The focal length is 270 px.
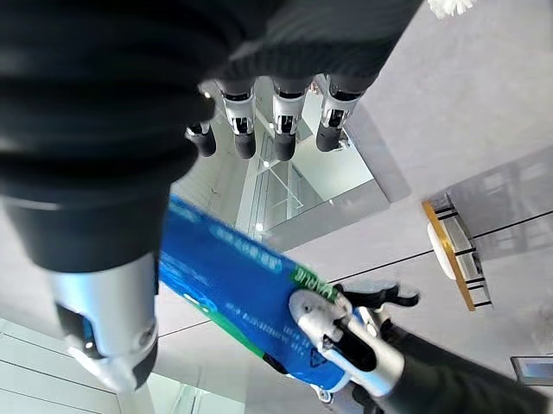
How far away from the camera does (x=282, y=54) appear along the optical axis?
0.08 metres

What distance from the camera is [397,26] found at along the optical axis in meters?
0.08

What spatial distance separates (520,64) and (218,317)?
1.839 feet

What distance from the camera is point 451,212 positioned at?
61.8cm

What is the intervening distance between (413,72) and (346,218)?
0.35 m

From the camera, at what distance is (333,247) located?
0.81 metres

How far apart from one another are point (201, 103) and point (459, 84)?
536 millimetres

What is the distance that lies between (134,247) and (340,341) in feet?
0.71

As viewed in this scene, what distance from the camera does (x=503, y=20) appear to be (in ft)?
1.23

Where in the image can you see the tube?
(243,292)

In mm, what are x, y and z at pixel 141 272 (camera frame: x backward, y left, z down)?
(-71, 32, 14)

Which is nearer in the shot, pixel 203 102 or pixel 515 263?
pixel 203 102

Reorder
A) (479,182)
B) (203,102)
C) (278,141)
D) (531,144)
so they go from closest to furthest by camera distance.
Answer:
(203,102) → (278,141) → (531,144) → (479,182)

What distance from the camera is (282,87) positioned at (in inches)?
6.12

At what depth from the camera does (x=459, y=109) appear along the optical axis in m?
0.47

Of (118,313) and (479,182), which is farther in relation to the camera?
(479,182)

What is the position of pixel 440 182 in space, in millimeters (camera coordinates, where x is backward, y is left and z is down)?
(-582, -372, -78)

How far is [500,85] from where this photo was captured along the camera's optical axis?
435 millimetres
